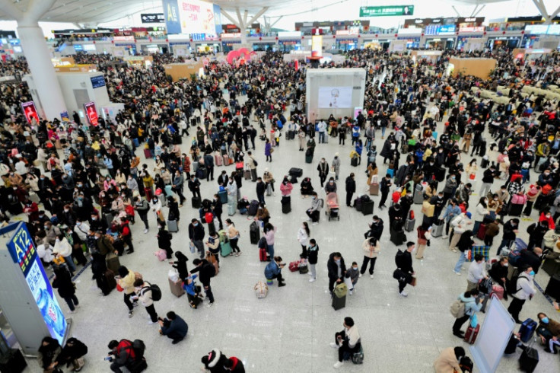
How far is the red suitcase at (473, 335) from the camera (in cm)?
602.0
